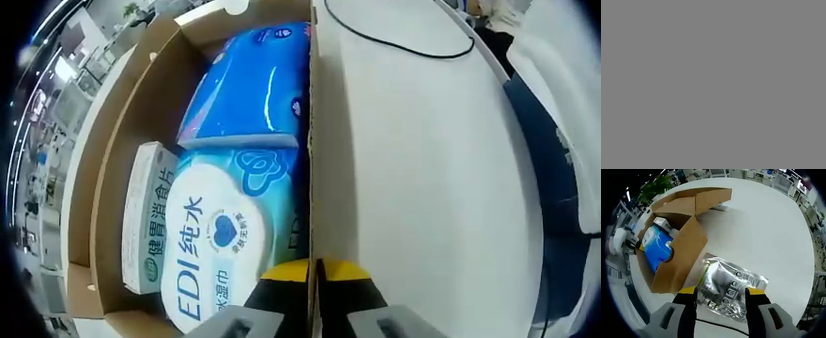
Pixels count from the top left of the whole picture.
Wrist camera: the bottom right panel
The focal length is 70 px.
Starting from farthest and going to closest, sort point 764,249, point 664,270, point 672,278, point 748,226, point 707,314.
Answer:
1. point 748,226
2. point 764,249
3. point 707,314
4. point 672,278
5. point 664,270

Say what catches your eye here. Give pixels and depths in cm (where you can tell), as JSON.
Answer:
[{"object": "silver foil pouch", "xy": [731, 286], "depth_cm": 14.2}, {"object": "thin black cable", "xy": [717, 324]}]

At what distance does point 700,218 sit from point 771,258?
0.252m

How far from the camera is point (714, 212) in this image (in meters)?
0.232

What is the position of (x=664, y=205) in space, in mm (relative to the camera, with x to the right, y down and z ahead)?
(-248, -227, 214)

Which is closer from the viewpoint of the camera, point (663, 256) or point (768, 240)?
point (663, 256)

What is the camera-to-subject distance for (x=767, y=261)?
0.510 feet

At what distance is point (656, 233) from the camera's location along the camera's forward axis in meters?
0.168

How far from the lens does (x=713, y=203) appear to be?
12.0 centimetres

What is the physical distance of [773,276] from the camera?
141mm

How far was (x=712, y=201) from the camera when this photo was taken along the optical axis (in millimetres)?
115

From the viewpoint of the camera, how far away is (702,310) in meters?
0.138

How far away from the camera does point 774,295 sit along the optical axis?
0.124 m

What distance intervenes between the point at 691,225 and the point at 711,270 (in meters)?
0.101

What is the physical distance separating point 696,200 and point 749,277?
170 millimetres

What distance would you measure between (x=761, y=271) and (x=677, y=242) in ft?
0.591

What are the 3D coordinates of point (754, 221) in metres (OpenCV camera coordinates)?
(0.112, -0.105, 0.200)
